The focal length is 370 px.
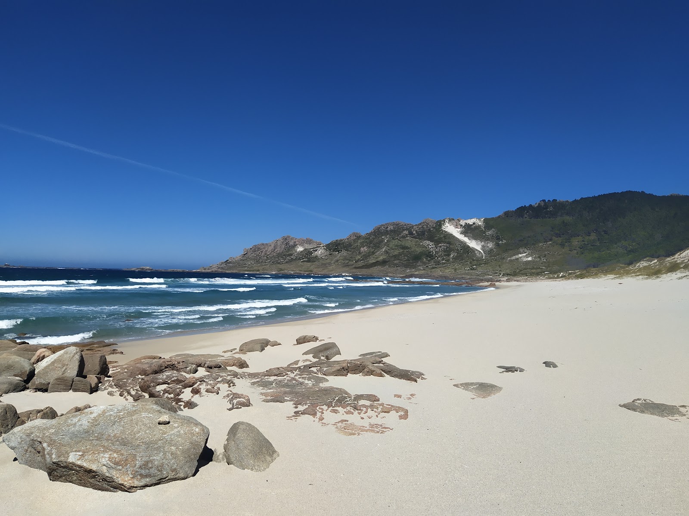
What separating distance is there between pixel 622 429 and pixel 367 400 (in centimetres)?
357

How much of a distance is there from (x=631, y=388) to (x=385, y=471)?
5292mm

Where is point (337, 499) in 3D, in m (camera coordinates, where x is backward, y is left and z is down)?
(-3.52, 0.07, 2.32)

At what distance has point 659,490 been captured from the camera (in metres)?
3.55

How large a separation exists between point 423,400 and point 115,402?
5338mm

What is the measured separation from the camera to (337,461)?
4203 mm

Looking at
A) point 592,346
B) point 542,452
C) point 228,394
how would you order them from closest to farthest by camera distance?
point 542,452 → point 228,394 → point 592,346

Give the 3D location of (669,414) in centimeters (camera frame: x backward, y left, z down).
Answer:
(-529, -470, 226)

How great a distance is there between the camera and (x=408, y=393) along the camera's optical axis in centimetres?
664

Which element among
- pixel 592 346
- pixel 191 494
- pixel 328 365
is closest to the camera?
pixel 191 494

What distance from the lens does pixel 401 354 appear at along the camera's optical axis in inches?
399

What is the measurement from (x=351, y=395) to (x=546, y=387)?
3.76 m

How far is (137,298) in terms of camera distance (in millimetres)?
32625

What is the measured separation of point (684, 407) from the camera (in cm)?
554

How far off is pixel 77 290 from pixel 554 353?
46301mm

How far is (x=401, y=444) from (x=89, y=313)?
2313 centimetres

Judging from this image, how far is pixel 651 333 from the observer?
1074 cm

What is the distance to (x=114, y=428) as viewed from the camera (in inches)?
152

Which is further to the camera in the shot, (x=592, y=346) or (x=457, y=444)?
(x=592, y=346)

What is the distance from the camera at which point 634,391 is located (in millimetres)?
6352

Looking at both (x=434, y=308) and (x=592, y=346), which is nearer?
(x=592, y=346)

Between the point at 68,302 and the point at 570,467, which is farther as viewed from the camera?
the point at 68,302

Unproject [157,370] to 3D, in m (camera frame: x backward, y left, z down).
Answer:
(-7.73, 3.95, 2.38)
